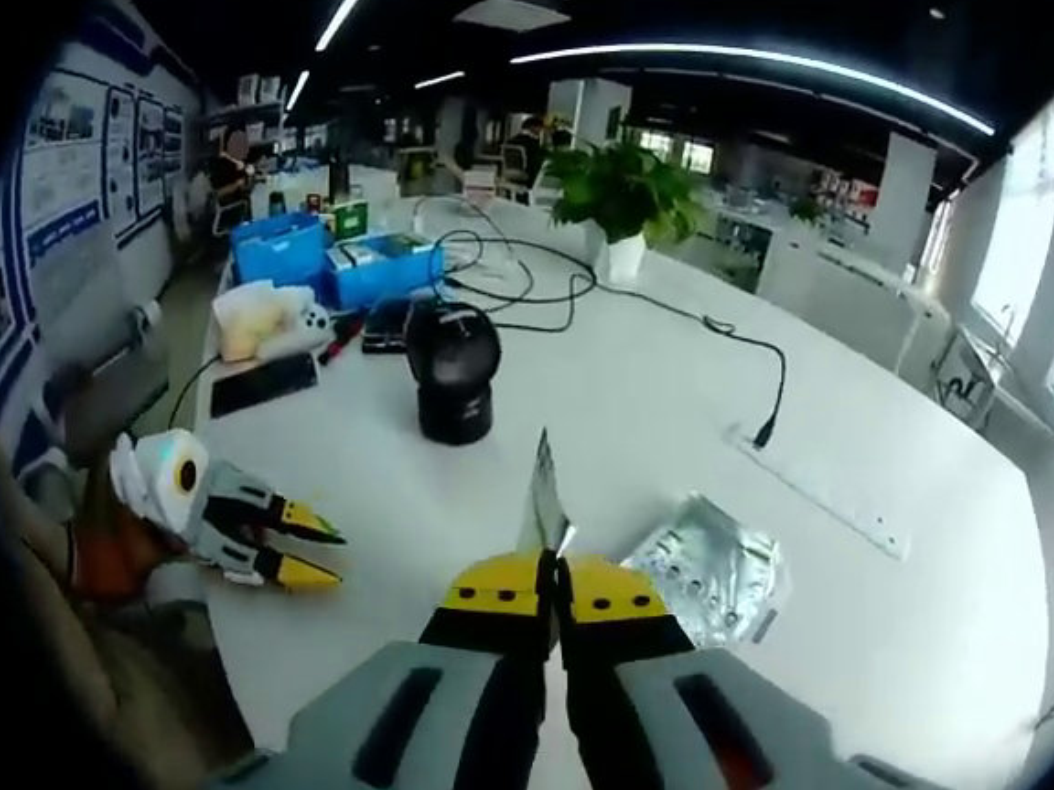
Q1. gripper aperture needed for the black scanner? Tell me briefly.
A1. Maybe 8.2 centimetres.

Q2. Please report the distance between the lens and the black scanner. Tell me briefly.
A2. Around 34.6 centimetres.

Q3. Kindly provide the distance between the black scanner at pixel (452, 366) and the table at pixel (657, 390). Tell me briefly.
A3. Roughly 28.6 centimetres.

